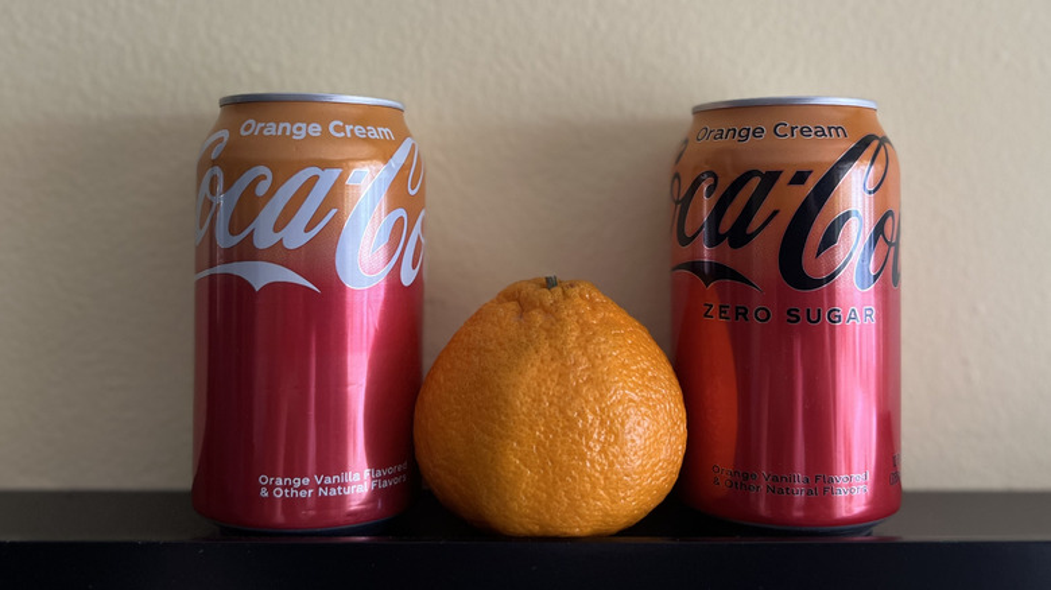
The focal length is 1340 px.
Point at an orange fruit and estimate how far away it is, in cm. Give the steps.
Position in the image: (551, 415)
Endpoints: (417, 415), (683, 415)
Size in pixels = 683 - 417 = 266 px
True size: about 7.4 cm
Depth = focal length * true size / size in pixels = 1340 * 7.4 / 266 = 37.3 cm
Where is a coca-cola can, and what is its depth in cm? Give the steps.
Position in the image: (306, 313)
Endpoints: (302, 531), (314, 94)
Size in pixels = sqrt((314 - 302)^2 + (531 - 94)^2) = 437 px
True size: about 12.4 cm
Depth = focal length * true size / size in pixels = 1340 * 12.4 / 437 = 38.0 cm
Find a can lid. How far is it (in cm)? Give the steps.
Position in the image: (309, 99)
Endpoints: (220, 99), (404, 105)
Size in pixels = sqrt((404 - 220)^2 + (105 - 99)^2) = 184 px
True size: about 5.3 cm
Depth = focal length * true size / size in pixels = 1340 * 5.3 / 184 = 38.6 cm
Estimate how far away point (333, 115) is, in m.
0.383
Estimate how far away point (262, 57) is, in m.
0.432
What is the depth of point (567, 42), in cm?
43.4
